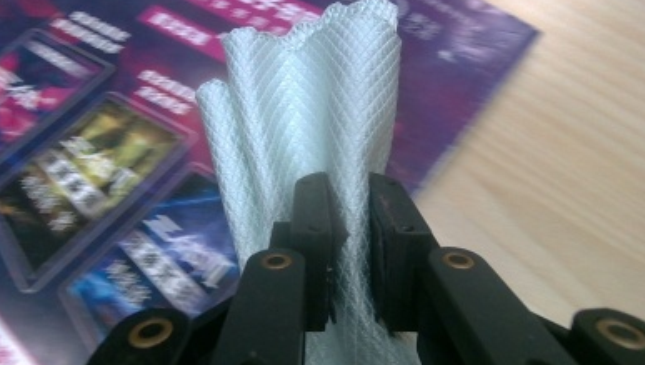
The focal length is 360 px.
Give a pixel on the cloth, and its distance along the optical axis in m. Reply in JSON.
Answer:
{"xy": [309, 110], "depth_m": 0.100}

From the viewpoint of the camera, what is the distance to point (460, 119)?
0.431 ft

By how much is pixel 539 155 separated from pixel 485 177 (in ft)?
0.074

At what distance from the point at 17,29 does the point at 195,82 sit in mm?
83

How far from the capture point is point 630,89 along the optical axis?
0.145 meters

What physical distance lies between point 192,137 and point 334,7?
65 mm

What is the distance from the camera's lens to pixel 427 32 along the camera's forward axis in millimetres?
144

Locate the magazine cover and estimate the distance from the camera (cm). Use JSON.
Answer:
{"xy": [84, 145], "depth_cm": 12.6}

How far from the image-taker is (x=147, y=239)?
115mm

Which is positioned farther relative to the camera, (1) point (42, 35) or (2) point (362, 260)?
(1) point (42, 35)

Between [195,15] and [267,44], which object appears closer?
[267,44]

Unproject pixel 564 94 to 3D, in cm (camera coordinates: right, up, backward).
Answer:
(9.5, 3.5, -14.4)

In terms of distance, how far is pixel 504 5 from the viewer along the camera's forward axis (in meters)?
0.160

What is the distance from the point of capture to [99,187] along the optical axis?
121 millimetres

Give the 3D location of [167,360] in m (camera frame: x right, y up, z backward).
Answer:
(-0.022, -0.025, -0.050)

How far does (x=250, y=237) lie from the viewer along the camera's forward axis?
9.5 cm

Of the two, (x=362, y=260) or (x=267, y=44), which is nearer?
(x=362, y=260)

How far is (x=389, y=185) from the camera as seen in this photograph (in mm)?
89

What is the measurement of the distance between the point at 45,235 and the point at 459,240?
0.448 ft
